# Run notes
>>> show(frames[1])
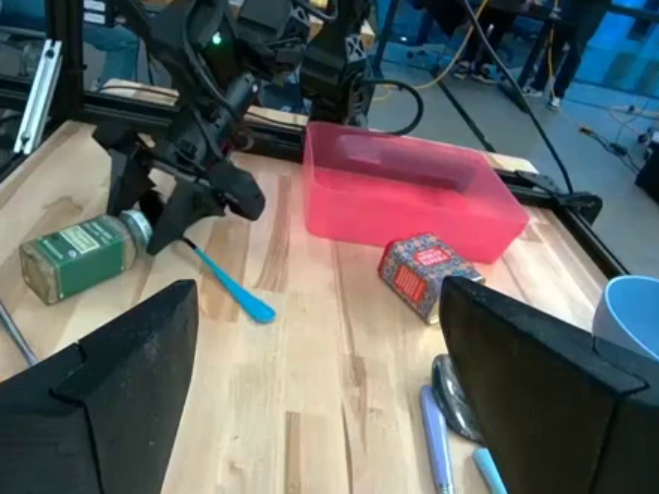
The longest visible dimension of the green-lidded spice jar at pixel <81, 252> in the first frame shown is 10.6 centimetres.
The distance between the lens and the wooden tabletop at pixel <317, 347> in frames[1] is 41.7 centimetres.
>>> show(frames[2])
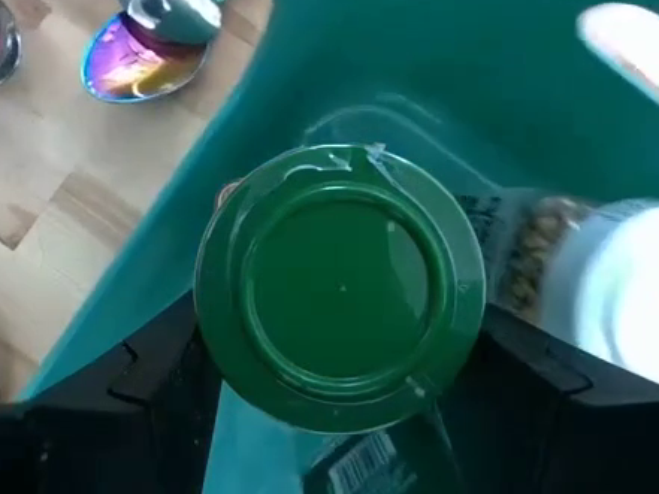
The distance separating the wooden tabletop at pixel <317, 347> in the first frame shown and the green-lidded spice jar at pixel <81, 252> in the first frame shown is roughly 21.0 centimetres.
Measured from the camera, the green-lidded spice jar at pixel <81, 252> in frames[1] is 38.9 centimetres away.
